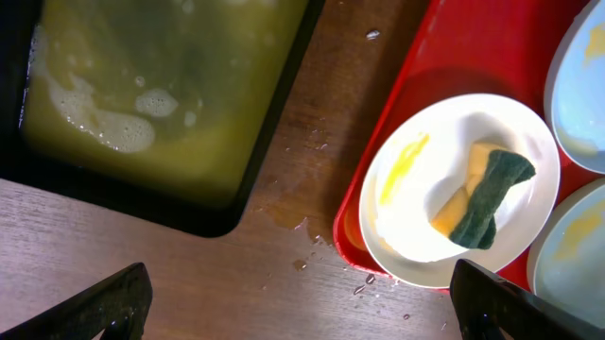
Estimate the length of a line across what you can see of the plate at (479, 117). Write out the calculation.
Actual span ≈ 18.7 cm
Edge pixels: (360, 221), (558, 156)
Apparent span = √((558 - 360)² + (221 - 156)²) = 208 px
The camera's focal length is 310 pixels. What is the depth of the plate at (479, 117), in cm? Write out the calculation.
Distance from the camera = focal length · actual span / apparent span = 310 · 18.7 / 208 = 27.9 cm
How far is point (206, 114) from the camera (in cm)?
24.6
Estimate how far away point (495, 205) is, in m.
0.265
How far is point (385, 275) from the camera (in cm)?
30.9
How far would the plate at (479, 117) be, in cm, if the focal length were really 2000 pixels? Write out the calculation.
Distance from the camera = focal length · actual span / apparent span = 2000 · 18.7 / 208 = 179.8 cm
